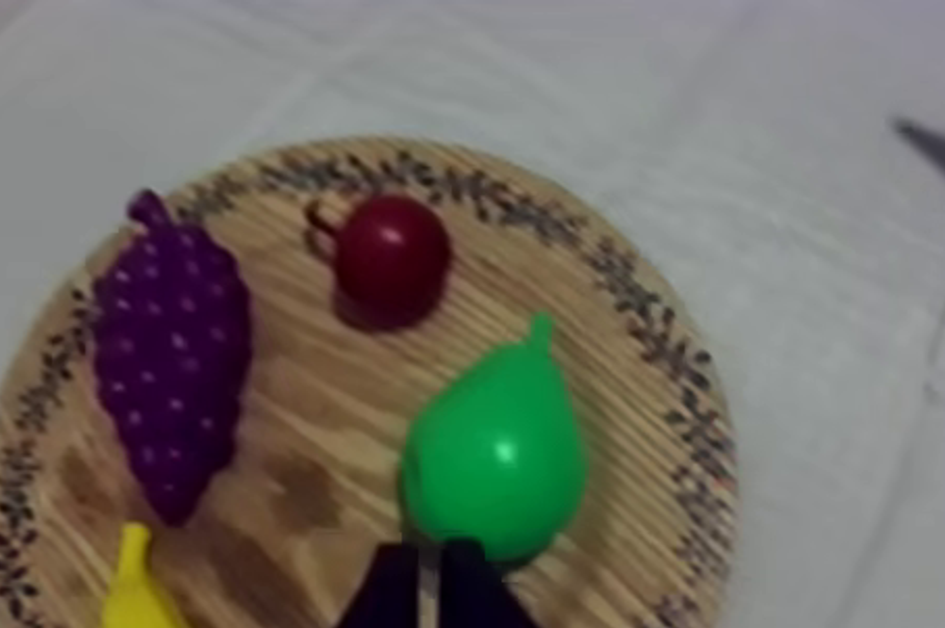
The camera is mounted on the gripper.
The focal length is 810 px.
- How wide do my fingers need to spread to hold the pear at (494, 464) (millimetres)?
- 65 mm
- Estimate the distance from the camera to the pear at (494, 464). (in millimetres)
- 267 mm
